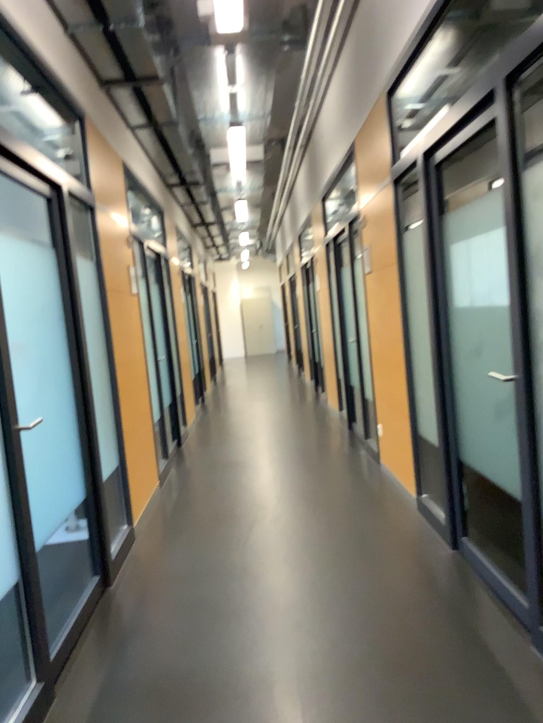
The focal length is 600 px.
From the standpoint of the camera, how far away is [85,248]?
3.28 metres

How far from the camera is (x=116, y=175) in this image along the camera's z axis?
4340 mm

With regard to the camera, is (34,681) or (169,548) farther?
(169,548)

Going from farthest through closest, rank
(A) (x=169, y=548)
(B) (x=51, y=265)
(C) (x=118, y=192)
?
(C) (x=118, y=192) → (A) (x=169, y=548) → (B) (x=51, y=265)

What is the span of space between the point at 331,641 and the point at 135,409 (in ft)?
7.19

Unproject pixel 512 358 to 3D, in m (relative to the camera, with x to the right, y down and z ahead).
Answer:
(0.87, 0.00, 2.17)

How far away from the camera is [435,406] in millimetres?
3236

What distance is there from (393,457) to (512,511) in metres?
1.07

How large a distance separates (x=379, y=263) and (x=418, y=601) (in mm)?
2348

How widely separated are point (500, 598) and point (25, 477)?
2.19 meters

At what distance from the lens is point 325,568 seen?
3070 mm

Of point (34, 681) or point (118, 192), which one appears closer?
point (34, 681)

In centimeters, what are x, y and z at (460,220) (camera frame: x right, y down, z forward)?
(84, -62, 266)

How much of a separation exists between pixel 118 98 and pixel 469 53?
2.59 meters

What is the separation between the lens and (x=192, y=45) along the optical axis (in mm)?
4207

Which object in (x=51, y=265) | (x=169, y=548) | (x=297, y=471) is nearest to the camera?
(x=51, y=265)

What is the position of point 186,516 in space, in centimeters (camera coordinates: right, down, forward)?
(-59, 107, 409)

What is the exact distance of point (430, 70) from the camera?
398 cm

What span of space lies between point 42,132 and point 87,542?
2208 mm

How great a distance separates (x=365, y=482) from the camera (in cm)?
446

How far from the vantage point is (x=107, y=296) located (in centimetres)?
378

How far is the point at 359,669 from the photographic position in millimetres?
2209
